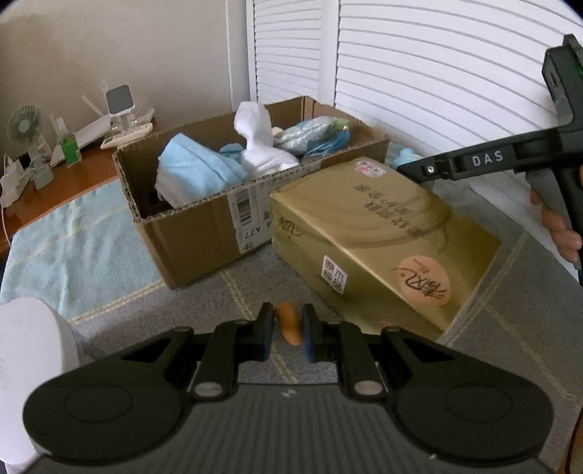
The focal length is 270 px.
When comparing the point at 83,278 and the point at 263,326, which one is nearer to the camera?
the point at 263,326

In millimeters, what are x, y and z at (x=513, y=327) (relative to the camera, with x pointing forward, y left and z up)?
(153, -180, -66)

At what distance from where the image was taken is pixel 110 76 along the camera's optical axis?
0.559 metres

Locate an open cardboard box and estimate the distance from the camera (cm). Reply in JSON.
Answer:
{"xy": [189, 233], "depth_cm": 16.1}

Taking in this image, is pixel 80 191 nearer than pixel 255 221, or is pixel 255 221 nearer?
pixel 255 221

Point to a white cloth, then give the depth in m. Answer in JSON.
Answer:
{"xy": [255, 142], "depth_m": 0.215}

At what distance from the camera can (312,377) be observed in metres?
0.146

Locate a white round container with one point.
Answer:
(29, 365)

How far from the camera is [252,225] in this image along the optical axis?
0.627 feet

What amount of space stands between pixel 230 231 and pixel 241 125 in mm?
96

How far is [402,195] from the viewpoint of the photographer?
0.166 metres

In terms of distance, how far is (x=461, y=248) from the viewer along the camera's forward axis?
0.440 feet

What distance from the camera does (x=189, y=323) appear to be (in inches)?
6.72

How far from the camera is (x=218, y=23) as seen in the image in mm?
626

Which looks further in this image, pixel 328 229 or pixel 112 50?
pixel 112 50

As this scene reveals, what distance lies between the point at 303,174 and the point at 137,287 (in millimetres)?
156

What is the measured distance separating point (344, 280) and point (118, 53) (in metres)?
0.872

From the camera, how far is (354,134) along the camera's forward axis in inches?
10.24

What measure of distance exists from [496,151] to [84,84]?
0.924 m

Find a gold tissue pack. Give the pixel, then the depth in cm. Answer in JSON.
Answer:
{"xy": [382, 236], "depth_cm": 14.0}

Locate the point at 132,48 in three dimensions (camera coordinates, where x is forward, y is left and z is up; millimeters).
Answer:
(541, 459, 578)
